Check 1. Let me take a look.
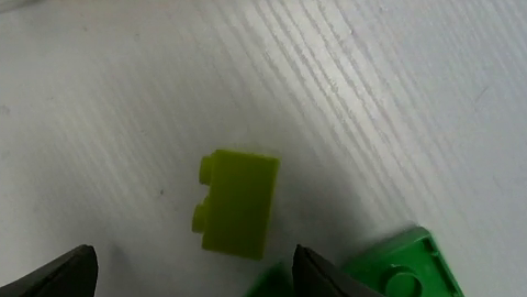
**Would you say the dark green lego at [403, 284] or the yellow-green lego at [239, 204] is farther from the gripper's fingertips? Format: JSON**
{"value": "dark green lego"}

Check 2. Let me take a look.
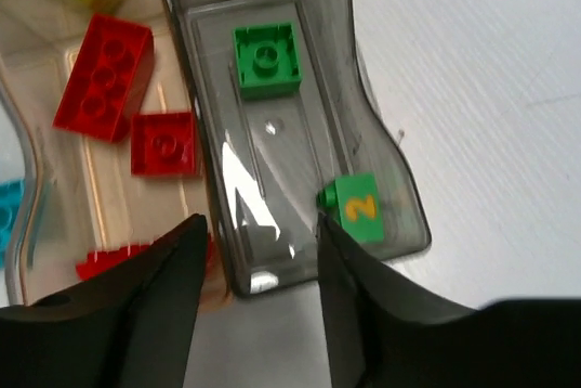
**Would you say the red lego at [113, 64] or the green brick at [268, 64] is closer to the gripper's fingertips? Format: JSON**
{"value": "green brick"}

